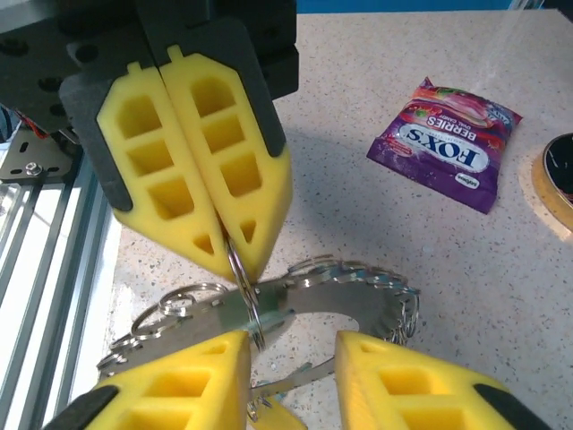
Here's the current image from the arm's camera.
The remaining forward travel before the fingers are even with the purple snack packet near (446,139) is 30.7 centimetres.
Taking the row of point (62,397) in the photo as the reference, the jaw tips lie above it.
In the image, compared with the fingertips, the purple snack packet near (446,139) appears higher.
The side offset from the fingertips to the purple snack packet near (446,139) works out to 16.8 centimetres to the right.
